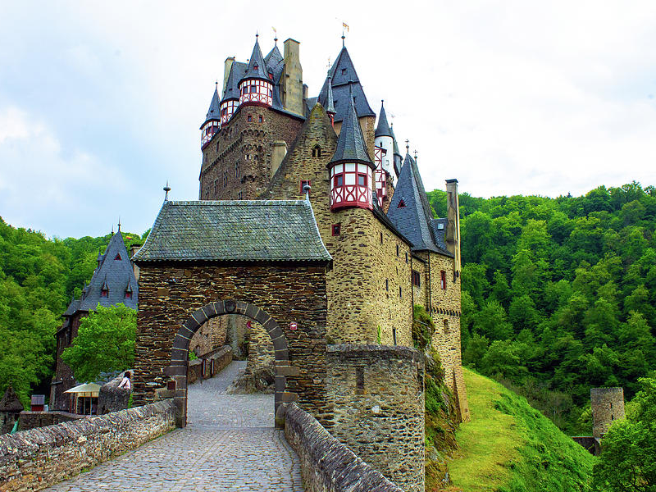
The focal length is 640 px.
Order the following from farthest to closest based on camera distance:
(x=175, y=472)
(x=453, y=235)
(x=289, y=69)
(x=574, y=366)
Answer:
1. (x=574, y=366)
2. (x=289, y=69)
3. (x=453, y=235)
4. (x=175, y=472)

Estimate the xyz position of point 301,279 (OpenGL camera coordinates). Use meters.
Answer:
(-0.70, -0.87, -16.79)

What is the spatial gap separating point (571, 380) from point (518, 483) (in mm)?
38558

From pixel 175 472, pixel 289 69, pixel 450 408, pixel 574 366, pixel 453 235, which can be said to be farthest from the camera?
pixel 574 366

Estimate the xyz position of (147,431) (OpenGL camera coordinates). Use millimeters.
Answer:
(-3605, -3704, -12780)

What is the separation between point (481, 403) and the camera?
3794 cm

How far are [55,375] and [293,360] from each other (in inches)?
1523

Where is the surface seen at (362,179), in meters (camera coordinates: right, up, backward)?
(1.57, 3.02, -28.64)

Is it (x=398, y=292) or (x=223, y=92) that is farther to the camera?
(x=223, y=92)

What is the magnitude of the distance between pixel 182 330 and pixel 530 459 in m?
19.6

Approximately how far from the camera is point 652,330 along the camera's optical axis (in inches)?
2537

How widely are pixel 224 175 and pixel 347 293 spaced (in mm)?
26453

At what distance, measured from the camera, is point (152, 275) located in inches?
662

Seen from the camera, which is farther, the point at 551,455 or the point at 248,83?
the point at 248,83

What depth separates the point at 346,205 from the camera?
28.1 meters

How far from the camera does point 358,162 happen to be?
28.8 meters

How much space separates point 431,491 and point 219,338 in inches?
883

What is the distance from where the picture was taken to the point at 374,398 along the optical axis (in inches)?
646

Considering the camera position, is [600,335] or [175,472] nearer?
[175,472]

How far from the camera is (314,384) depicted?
16217 millimetres

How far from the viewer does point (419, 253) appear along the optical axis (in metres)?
36.8

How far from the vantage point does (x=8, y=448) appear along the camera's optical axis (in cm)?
755

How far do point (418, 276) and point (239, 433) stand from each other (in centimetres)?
2298
